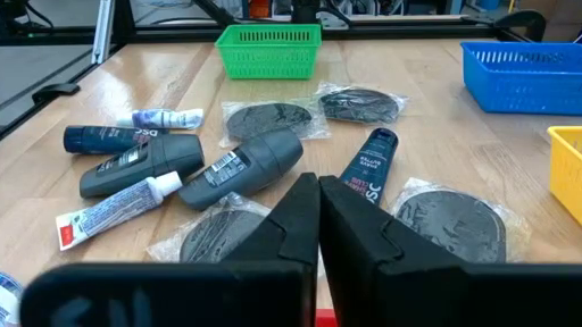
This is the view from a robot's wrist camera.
Best lateral move for the gripper to clear the discs: right.
For the discs to get to the white tube, it must be dragged across the image to the left.
Against the discs, in depth from the camera, the white tube is closer.
In image terms, the vertical direction the discs must move to reach the white tube is down.
